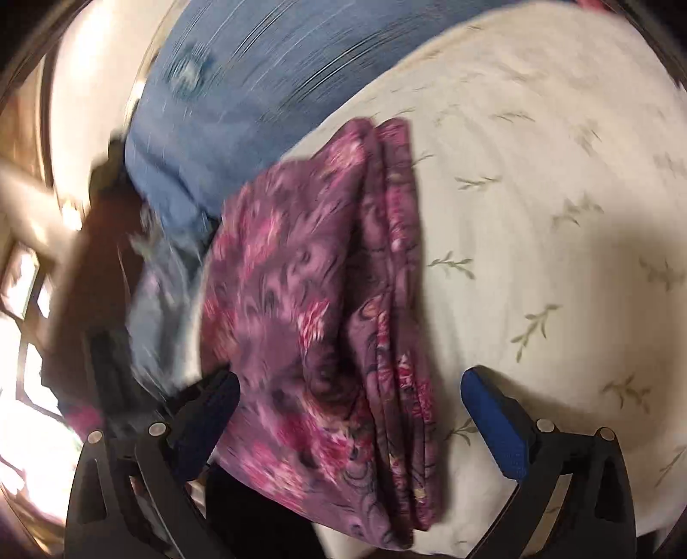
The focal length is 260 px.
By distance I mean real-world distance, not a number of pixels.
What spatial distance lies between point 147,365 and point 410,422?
680 mm

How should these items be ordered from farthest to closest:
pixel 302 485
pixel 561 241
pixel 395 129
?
1. pixel 395 129
2. pixel 302 485
3. pixel 561 241

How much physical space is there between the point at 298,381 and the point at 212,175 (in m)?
0.58

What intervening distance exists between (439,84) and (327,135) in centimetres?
17.5

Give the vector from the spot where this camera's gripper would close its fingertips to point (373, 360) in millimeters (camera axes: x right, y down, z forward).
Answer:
(10, -6, -15)

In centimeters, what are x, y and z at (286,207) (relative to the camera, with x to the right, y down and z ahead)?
(-4.7, -6.2, 18.6)

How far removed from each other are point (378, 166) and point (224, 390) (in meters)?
0.16

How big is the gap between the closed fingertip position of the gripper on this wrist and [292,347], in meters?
0.03

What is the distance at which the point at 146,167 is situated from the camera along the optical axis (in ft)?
1.72

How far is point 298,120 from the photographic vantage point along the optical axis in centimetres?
38.4

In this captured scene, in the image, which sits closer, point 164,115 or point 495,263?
point 495,263

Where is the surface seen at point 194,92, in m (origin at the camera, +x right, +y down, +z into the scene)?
(-0.317, -0.405, 0.352)

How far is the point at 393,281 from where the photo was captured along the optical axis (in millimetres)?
132

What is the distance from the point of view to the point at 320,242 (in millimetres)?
141

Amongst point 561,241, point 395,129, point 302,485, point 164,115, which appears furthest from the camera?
point 164,115

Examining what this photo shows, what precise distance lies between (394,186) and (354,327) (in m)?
0.09

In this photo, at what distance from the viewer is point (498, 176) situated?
0.12m

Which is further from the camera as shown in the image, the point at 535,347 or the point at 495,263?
the point at 495,263

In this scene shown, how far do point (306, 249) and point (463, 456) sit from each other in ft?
0.44

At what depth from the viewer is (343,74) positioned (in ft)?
1.00

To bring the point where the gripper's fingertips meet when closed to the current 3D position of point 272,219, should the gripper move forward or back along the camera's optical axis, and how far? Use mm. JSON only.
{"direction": "forward", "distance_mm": 65}

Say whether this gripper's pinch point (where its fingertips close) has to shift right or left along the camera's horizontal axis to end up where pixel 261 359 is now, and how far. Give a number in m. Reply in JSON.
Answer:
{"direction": "left", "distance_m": 0.054}

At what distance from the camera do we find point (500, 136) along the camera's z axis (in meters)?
0.12

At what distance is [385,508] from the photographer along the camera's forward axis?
0.09 m

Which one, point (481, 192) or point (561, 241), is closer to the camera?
point (561, 241)

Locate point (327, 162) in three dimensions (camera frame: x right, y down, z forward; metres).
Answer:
(-0.016, -0.096, 0.182)

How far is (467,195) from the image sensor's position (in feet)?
0.41
